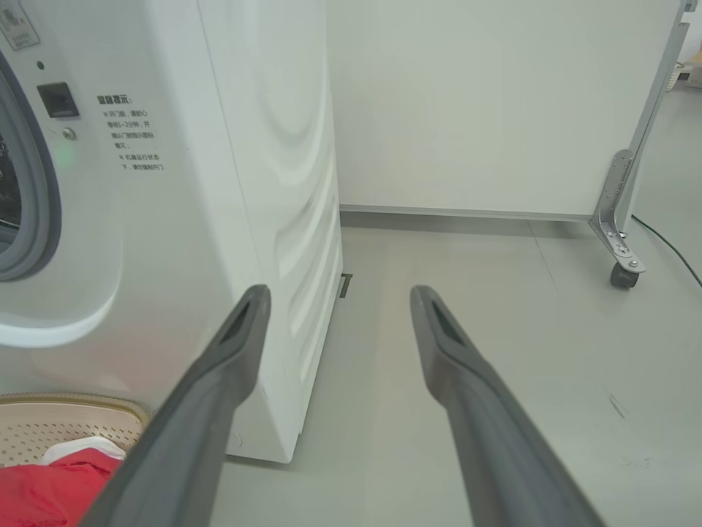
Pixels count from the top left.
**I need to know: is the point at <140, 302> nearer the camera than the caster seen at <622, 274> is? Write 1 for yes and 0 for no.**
1

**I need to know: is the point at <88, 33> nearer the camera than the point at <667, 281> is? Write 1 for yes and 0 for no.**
1

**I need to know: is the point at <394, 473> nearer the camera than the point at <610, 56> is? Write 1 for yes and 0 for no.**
1

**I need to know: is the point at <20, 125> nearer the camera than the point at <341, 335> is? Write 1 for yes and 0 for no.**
1

